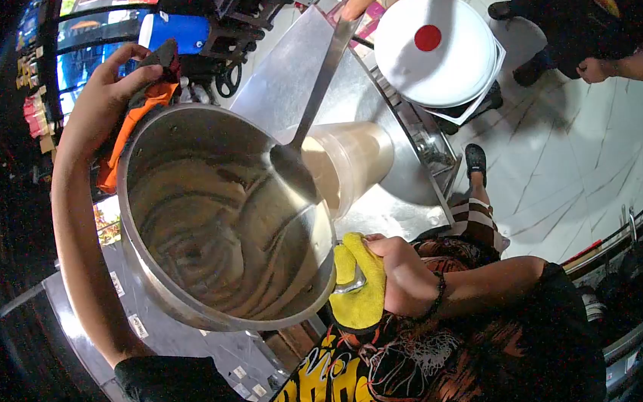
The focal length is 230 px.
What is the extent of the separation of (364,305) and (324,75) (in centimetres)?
24.1

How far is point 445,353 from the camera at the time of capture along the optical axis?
16.9 centimetres

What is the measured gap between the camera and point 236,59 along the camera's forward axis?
5.599 ft

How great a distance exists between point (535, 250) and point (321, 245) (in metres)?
1.319

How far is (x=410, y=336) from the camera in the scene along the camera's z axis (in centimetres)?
20.7

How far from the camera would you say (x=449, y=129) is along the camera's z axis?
1011 millimetres

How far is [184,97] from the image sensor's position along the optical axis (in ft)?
5.735

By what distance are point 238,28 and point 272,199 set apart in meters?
1.914

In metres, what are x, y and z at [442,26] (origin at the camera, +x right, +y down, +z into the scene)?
(0.227, -0.332, 0.306)

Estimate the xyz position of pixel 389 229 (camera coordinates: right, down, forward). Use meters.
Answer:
(0.164, 0.070, 0.545)

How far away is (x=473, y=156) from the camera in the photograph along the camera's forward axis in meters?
0.974

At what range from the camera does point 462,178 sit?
1054 mm

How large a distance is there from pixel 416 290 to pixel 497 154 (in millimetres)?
1093

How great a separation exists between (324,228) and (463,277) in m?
0.194

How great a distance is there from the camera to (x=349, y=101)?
489mm

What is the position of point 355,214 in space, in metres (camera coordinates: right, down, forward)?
(0.088, 0.036, 0.599)

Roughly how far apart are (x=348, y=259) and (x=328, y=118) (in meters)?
0.382

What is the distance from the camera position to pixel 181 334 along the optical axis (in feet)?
2.795
